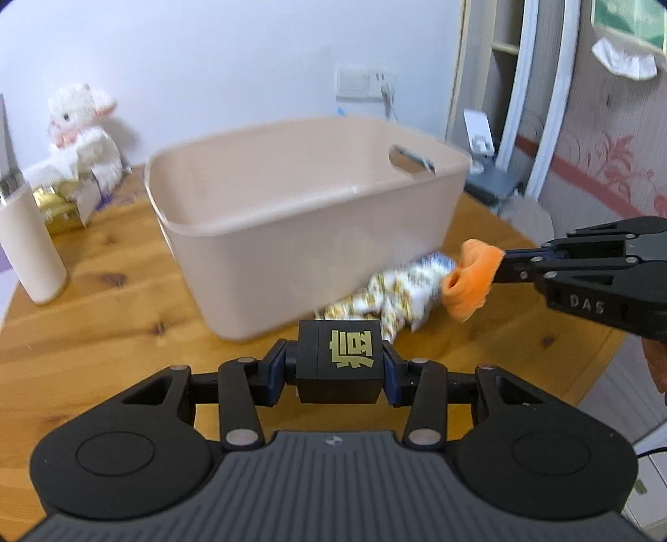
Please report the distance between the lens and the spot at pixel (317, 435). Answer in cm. It's about 6.1 cm away.
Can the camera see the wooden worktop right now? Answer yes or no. yes
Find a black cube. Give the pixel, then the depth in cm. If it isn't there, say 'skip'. (339, 367), 12.5 cm
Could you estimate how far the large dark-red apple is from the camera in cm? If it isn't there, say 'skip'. skip
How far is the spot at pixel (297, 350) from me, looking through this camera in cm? About 13.2 cm.
